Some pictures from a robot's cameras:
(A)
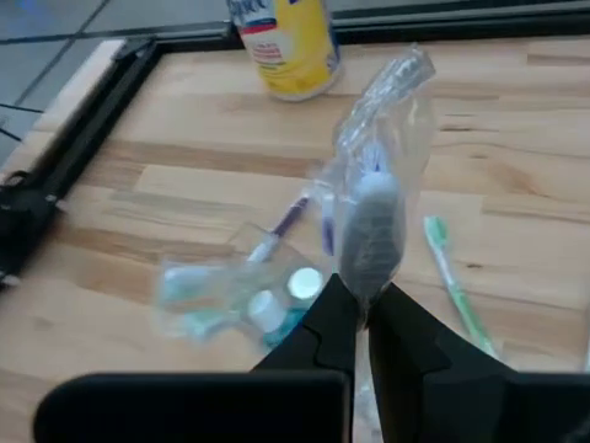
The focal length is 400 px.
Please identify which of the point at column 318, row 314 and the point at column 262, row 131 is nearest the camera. The point at column 318, row 314
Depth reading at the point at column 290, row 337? 2.8 in
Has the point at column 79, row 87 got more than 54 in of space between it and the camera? No
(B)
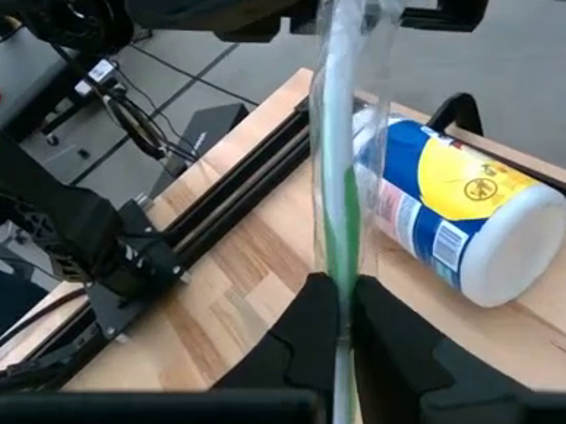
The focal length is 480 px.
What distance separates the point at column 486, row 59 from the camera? 75.3 in
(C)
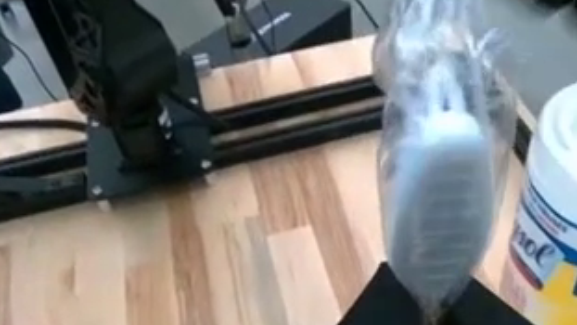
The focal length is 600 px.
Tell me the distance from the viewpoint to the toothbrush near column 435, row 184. 3.2 in
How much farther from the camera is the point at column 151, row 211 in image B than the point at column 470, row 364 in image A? 26.5 in
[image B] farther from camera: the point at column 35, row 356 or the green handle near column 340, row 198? The point at column 35, row 356
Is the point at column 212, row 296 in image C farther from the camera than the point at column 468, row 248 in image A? Yes
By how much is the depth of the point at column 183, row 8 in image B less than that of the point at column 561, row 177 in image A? 8.8 in
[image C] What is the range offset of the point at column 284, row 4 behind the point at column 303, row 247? 58.5 in
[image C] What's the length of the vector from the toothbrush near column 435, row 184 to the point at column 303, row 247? 18.9 in
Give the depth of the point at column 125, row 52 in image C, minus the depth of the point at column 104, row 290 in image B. -3.5 in
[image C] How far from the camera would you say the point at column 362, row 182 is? 23.9 in
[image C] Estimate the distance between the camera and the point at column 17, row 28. 64.3 in
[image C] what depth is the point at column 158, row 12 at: 99.0 in
